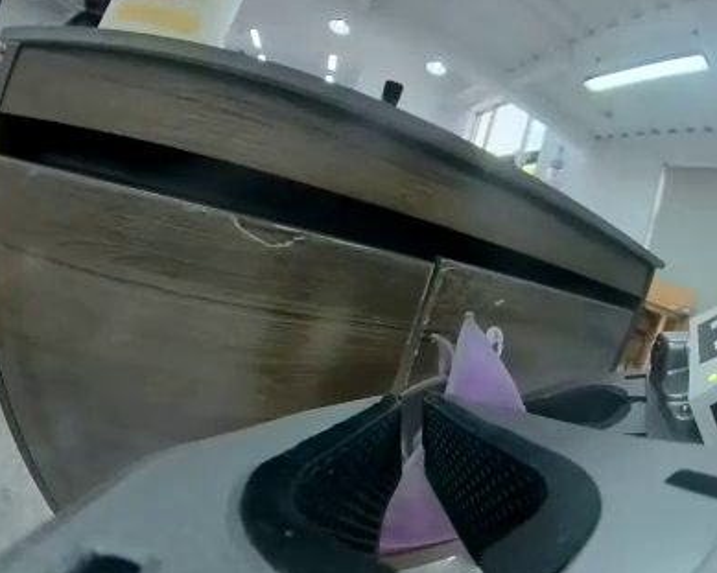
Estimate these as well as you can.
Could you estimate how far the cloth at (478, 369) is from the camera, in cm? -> 16.2 cm, roughly.
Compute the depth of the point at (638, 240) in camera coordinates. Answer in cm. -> Somewhere near 246.9 cm.
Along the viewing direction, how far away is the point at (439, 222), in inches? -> 7.8 in.
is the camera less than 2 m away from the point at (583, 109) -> no
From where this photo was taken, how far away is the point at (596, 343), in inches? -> Approximately 11.8 in.
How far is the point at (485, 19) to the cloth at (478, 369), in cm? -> It's about 332.6 cm.
